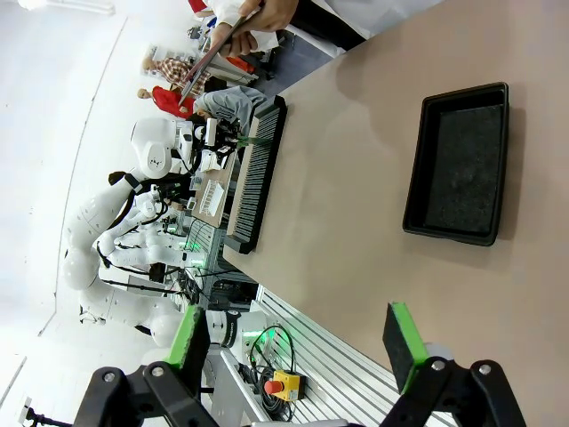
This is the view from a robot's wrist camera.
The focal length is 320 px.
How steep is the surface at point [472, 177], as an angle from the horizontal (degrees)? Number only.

2

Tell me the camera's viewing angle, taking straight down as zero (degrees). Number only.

65

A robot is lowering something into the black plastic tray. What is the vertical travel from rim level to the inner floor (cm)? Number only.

2

